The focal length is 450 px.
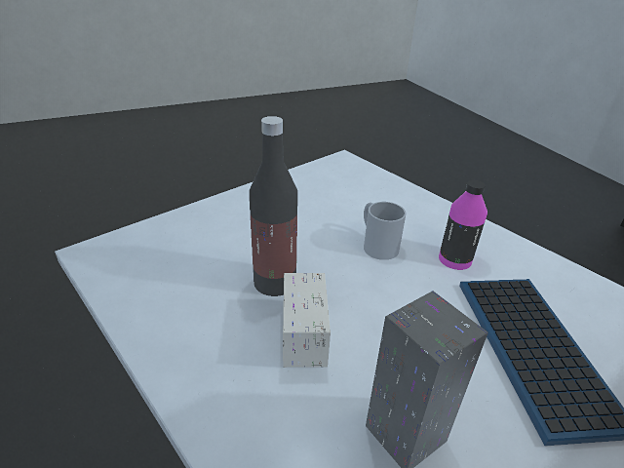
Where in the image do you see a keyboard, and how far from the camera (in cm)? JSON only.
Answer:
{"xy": [545, 365], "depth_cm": 64.7}

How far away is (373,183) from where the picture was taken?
111.3cm

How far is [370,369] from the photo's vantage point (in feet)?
2.139

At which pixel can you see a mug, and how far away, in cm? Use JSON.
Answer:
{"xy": [383, 231], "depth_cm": 82.5}

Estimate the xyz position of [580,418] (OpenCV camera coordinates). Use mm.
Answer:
(348, 239, 578)

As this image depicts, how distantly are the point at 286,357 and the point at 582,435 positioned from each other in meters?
0.393

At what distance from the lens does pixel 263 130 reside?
24.64 inches

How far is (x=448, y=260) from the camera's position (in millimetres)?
844

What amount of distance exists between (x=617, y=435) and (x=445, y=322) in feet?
1.046

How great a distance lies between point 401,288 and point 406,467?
13.01 inches

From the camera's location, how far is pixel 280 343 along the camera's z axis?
68.5 cm

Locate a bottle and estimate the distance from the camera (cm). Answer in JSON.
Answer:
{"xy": [273, 214], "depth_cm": 67.3}

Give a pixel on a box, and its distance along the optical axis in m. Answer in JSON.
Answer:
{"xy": [421, 376], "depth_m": 0.443}

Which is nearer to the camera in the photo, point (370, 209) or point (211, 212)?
point (370, 209)

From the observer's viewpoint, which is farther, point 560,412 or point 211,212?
point 211,212

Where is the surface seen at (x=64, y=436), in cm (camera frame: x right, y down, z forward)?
(-79.7, 65.2, 143.9)

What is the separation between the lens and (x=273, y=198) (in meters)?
0.661

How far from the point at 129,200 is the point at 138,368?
7.178ft

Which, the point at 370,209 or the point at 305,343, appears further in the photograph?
the point at 370,209

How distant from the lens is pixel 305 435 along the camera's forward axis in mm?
565

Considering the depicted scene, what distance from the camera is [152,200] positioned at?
8.647 feet
